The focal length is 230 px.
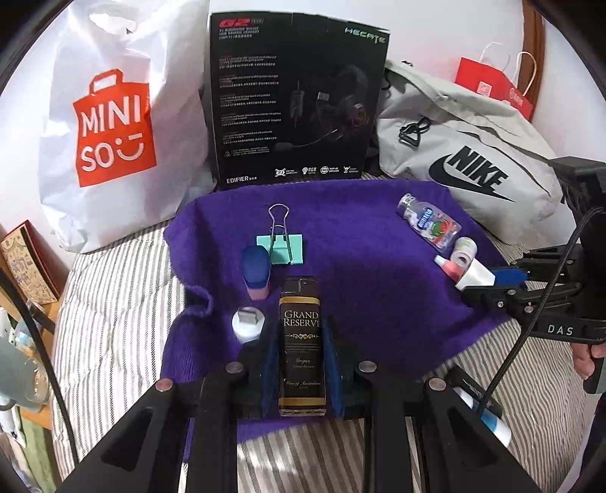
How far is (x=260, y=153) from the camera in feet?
0.865

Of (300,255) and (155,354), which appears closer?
(155,354)

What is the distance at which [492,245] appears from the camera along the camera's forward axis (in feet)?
0.695

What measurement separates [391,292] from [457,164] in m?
0.221

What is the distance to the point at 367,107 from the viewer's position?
0.804ft

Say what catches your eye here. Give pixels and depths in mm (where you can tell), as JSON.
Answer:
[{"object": "black headset box", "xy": [295, 102], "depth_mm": 223}, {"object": "black Grand Reserve lighter", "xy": [302, 341], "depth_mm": 113}, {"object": "grey Nike bag", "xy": [466, 159], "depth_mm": 240}, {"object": "blue-lidded pink jar", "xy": [257, 270], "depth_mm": 166}, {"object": "striped bedding", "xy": [114, 303], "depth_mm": 175}, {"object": "blue-and-white cylinder", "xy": [488, 420]}]

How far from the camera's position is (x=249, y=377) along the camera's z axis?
0.074m

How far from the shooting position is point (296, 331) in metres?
0.116

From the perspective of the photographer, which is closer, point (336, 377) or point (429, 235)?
point (336, 377)

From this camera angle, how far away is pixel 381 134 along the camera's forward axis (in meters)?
0.294

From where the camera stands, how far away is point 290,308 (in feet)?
0.405

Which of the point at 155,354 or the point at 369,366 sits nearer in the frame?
the point at 369,366

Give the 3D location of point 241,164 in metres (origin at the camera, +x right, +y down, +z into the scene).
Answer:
(-0.073, -0.124, 0.268)

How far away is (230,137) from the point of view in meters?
0.235

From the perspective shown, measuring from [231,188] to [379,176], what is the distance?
23.6 cm

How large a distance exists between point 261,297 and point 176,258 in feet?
0.250

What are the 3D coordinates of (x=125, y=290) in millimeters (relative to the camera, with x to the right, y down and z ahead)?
(-175, 28, 186)

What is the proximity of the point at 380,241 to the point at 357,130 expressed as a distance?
15.8 centimetres
